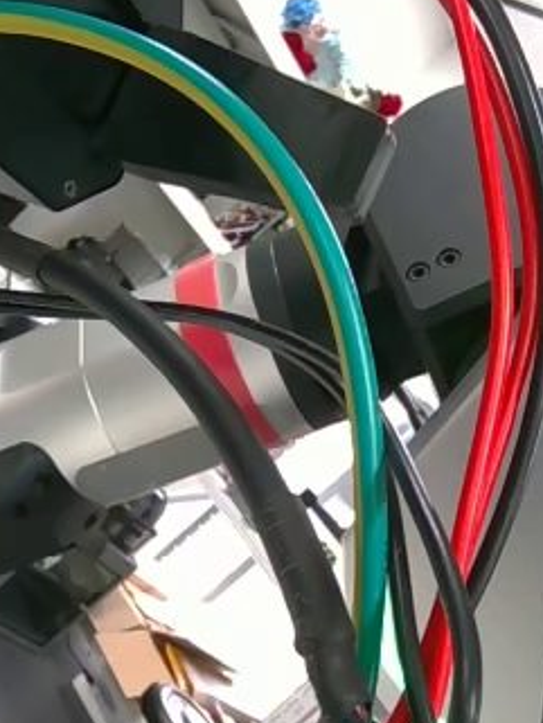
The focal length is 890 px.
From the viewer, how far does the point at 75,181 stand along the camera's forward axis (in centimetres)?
20.1

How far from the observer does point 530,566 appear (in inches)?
8.36

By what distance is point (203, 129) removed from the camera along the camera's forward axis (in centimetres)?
20.1

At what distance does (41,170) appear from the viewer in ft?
0.631

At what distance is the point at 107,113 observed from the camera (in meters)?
0.206
